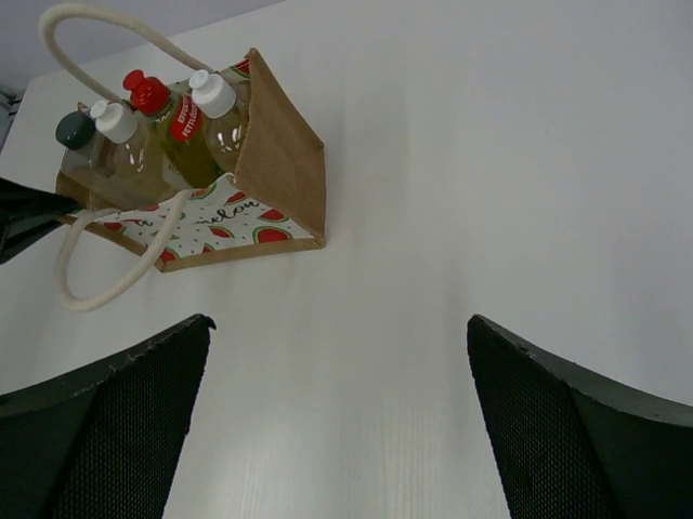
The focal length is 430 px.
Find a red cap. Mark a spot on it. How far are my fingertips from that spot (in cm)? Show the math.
Where the fingertips would meet: pixel (335, 320), depth: about 14.9 cm
Red cap: pixel (149, 94), depth: about 33.8 cm
Forward = object depth - fingertip depth = 33.8 - 14.9 = 18.9 cm
Right of the fingertips: about -15.4 cm
Down from the fingertips: about -15.6 cm
Total distance = sqrt(forward^2 + right^2 + down^2) = sqrt(18.9^2 + (-15.4)^2 + (-15.6)^2) = 28.9 cm
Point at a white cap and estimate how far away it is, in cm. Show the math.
Position in the image: (212, 94)
Opposite edges: (192, 74), (228, 110)
Size in pixels = sqrt((228 - 192)^2 + (110 - 74)^2) = 51 px
Real size: about 3.9 cm
Distance from the camera = focal length * real size / size in pixels = 430 * 3.9 / 51 = 32.9 cm
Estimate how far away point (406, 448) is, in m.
0.366
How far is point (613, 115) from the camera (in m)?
0.408
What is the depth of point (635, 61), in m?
0.420
